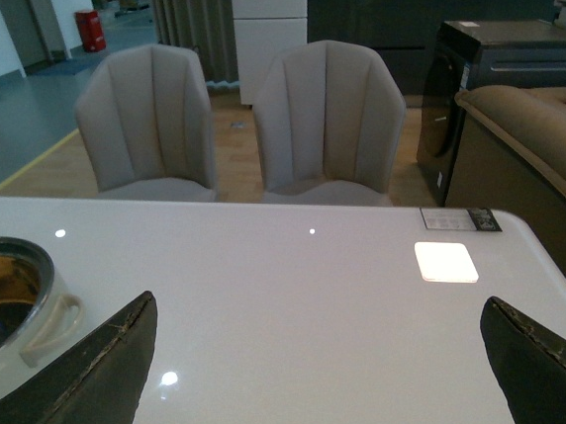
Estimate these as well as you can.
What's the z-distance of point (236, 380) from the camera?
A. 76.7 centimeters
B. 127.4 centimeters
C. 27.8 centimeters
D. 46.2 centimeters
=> D
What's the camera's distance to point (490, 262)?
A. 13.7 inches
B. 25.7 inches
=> B
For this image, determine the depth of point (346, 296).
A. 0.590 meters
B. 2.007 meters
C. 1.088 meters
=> A
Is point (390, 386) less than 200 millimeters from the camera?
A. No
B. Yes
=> A
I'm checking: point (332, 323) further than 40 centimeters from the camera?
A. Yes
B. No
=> A
